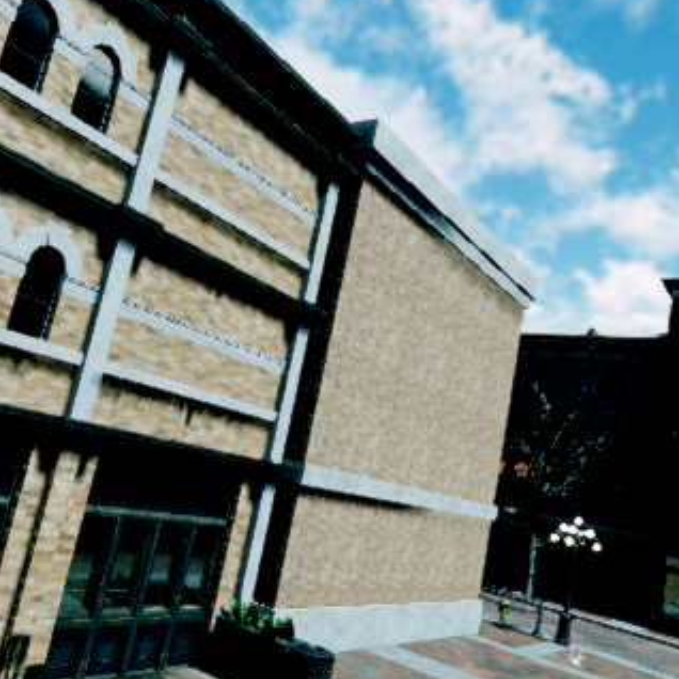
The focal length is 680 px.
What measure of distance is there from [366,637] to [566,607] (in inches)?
338

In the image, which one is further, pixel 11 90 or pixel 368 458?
pixel 368 458

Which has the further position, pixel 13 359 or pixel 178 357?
pixel 178 357

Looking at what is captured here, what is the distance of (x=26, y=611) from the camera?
813 centimetres

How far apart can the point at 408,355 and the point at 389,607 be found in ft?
18.6

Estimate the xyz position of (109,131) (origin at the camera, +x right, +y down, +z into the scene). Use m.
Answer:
(-3.08, -2.77, 8.96)

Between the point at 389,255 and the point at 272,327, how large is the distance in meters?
4.10

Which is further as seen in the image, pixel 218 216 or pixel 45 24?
pixel 218 216

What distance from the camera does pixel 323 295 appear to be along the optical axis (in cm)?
1362

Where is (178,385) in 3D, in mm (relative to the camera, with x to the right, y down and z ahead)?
(-2418, 672, 10003)

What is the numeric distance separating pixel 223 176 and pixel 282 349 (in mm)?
3161

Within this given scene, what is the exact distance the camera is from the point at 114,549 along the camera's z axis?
373 inches

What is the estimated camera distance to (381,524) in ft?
49.4

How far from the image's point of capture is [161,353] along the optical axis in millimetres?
9825

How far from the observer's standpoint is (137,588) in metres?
9.89

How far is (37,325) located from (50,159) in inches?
81.5

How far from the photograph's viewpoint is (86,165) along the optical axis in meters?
8.69

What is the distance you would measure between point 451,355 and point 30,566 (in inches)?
456

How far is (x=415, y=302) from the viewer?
1579 cm

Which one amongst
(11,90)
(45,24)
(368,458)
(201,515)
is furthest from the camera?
(368,458)

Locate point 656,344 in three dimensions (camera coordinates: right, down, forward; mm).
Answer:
(15830, 248, 35245)

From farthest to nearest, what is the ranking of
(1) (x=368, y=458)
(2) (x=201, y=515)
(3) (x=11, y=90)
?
(1) (x=368, y=458), (2) (x=201, y=515), (3) (x=11, y=90)

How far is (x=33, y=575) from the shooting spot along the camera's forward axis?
817 centimetres
